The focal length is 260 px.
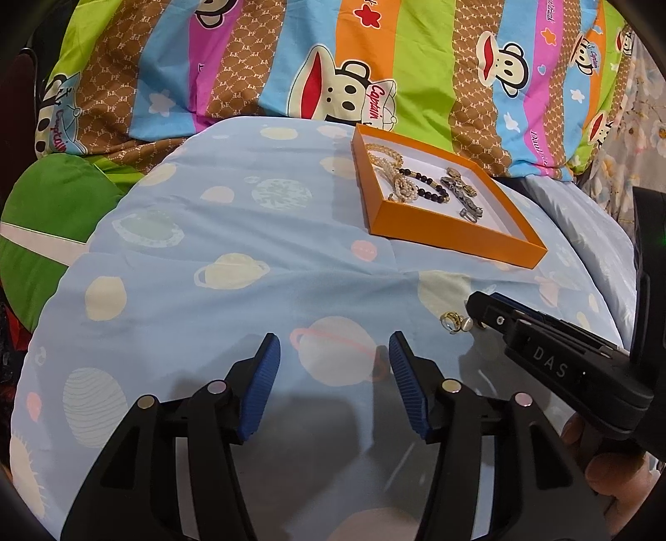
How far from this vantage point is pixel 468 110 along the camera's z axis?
1.430ft

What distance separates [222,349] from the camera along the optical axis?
0.117 meters

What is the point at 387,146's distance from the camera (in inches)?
13.05

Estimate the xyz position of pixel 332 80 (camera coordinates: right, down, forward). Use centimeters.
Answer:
(0.0, -34.4, 37.1)

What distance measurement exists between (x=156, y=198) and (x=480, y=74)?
0.719 metres

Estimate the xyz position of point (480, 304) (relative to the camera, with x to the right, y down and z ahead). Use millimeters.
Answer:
(101, 23, 154)

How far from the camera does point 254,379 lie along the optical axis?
0.272 feet

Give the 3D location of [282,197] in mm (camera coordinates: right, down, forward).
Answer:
(-42, -62, 210)

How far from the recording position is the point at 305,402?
110mm

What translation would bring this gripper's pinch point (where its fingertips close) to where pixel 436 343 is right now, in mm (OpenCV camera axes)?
(64, 11, 15)

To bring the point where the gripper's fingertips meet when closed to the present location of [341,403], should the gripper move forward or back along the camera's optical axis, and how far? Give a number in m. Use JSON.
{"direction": "back", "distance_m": 0.018}

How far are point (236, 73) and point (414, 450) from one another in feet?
1.967

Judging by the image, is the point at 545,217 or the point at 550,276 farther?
the point at 545,217

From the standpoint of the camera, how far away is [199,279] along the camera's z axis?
14.0 centimetres

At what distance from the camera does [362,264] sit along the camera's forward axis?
0.177m

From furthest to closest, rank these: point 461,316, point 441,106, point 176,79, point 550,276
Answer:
1. point 441,106
2. point 176,79
3. point 550,276
4. point 461,316

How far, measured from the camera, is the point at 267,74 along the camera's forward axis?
1.239 ft

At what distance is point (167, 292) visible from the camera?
12.8 centimetres

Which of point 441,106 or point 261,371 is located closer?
point 261,371

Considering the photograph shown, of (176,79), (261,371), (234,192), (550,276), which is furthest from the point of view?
(176,79)

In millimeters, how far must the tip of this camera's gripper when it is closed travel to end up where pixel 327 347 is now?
7

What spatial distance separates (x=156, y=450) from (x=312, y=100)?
510mm

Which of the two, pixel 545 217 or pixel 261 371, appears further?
pixel 545 217

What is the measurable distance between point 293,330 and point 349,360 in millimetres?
34

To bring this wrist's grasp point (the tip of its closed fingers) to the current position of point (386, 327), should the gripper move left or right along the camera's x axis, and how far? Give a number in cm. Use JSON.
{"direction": "right", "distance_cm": 3.2}

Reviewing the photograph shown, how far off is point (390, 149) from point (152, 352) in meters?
0.352

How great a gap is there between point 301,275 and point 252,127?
27.5cm
